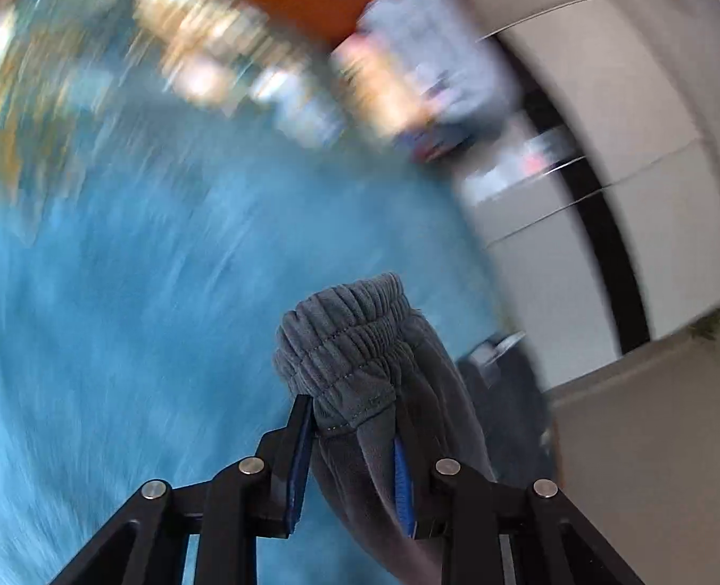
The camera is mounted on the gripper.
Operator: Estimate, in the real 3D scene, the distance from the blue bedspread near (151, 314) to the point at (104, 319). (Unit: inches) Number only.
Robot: 1.2
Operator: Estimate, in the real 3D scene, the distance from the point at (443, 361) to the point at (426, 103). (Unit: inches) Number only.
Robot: 33.6
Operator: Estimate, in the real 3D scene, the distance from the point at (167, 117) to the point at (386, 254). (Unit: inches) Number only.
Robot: 13.1
